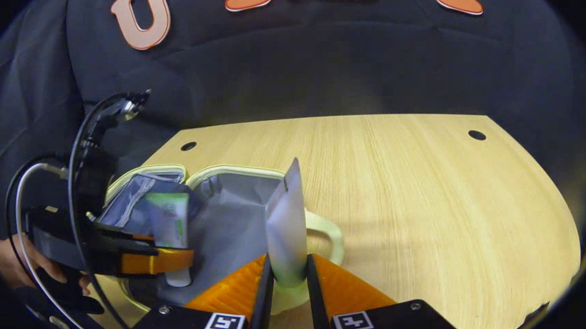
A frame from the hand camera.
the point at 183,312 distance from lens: 6.1 centimeters
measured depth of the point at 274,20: 40.8 centimeters
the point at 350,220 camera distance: 31.7 centimeters
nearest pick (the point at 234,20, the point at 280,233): The point at 280,233
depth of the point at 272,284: 10.7 centimeters
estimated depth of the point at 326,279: 10.4 centimeters
